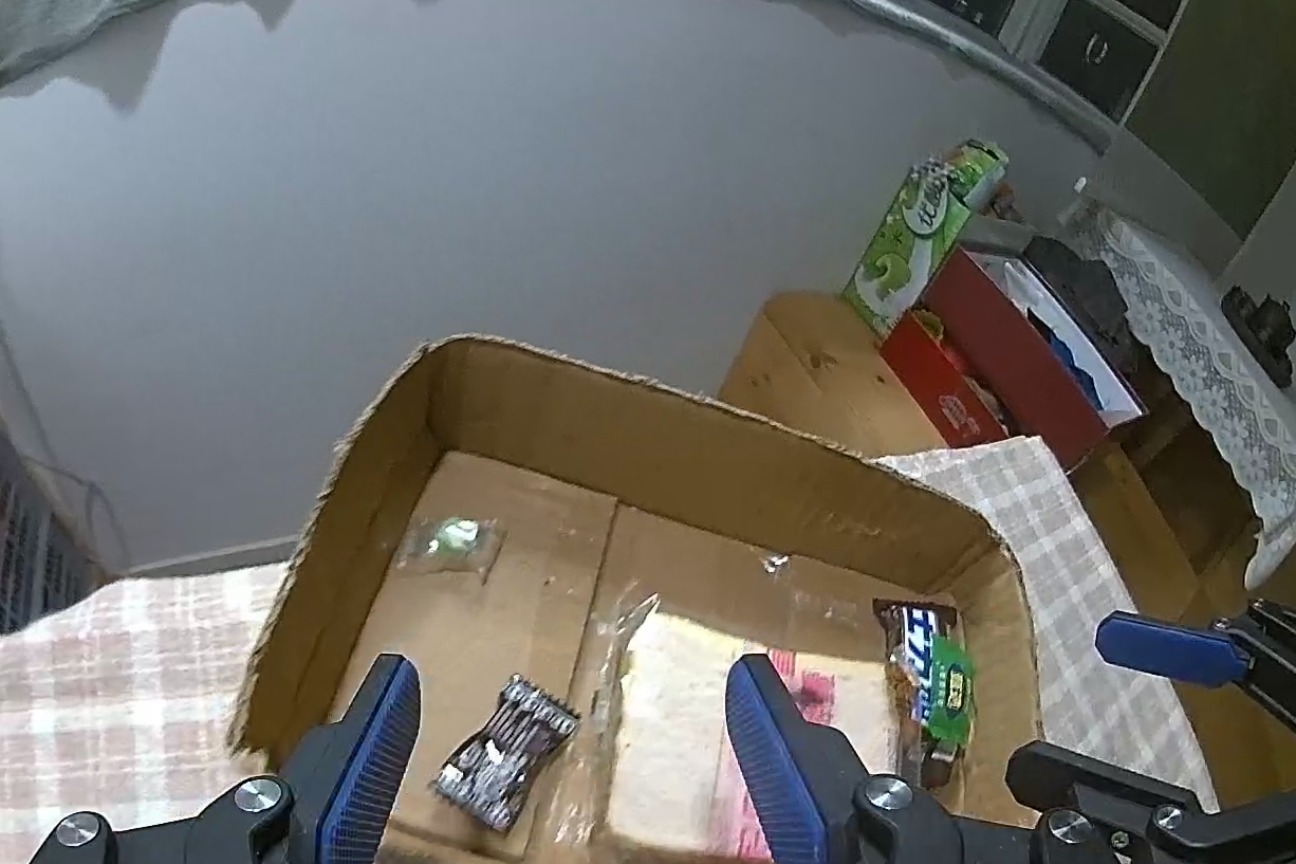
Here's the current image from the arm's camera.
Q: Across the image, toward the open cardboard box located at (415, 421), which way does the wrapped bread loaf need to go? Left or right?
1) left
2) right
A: 1
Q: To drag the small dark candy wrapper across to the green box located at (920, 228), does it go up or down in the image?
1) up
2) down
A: 1
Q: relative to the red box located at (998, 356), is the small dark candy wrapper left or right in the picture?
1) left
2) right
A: 1
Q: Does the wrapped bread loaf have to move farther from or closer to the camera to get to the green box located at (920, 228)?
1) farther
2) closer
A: 1
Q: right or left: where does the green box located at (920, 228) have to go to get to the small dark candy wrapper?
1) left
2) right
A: 1
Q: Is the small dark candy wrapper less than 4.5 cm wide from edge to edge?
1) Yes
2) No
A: 1
